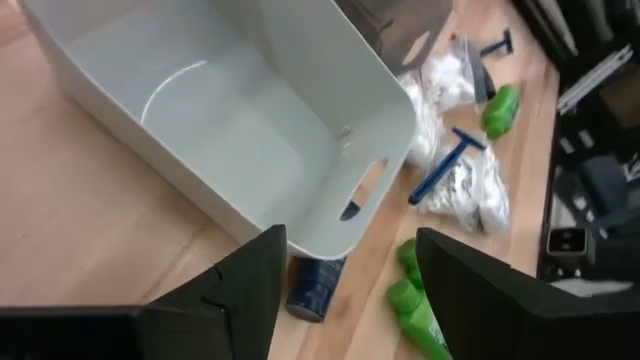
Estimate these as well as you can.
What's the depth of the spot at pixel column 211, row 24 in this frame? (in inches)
8.4 in
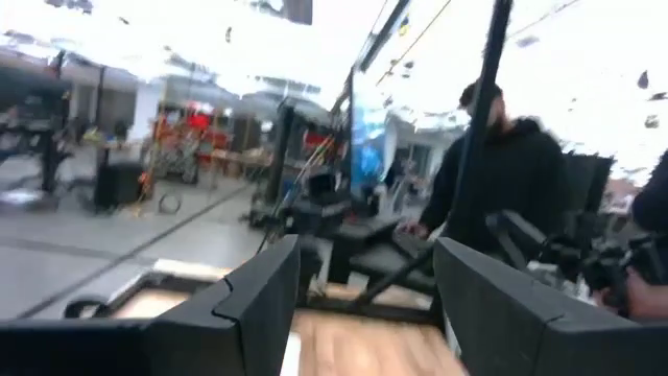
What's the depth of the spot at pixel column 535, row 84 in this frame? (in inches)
115.5 in
